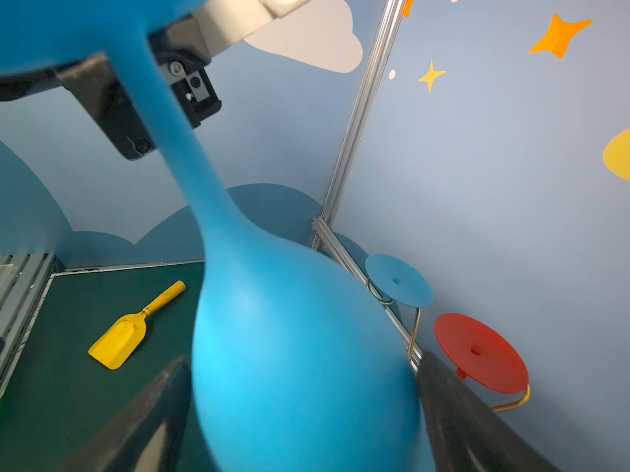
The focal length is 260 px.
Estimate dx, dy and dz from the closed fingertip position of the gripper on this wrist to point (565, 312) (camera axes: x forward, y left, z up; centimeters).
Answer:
(31.9, -36.6, -5.7)

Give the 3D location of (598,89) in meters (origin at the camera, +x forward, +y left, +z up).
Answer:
(0.373, -0.380, 0.184)

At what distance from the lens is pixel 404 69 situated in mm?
659

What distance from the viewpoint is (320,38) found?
1.999 feet

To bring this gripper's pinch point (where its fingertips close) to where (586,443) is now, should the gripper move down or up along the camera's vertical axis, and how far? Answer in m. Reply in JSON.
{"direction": "down", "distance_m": 0.219}

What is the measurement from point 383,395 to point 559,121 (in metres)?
0.51

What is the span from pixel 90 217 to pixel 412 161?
2.580 feet

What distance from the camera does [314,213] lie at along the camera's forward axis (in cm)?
89.6

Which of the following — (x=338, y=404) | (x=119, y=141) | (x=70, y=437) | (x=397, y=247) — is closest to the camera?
(x=338, y=404)

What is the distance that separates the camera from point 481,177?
0.51m

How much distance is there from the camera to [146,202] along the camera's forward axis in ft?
2.11

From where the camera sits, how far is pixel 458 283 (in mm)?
556

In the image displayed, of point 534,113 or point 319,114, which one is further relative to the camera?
point 319,114

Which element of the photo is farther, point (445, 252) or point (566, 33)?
point (445, 252)

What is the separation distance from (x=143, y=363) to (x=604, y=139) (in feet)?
2.62

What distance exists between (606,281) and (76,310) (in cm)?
90.3

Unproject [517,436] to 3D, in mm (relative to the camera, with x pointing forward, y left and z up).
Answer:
(68, -47, -44)

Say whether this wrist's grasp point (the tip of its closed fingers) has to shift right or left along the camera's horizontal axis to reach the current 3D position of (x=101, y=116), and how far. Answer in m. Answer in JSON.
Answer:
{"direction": "left", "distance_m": 0.105}

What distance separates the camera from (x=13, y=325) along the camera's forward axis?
0.47 metres

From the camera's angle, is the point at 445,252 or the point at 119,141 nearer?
the point at 119,141

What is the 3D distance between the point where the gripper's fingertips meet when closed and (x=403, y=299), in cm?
21.4

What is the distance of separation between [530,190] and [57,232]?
38.24 inches

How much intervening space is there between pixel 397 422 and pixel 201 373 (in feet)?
0.20

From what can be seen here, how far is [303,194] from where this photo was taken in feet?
2.73

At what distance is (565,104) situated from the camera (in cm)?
40.4

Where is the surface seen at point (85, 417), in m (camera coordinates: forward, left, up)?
(0.411, 0.365, -0.267)

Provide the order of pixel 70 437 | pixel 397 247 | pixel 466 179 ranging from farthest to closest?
pixel 397 247 > pixel 466 179 > pixel 70 437
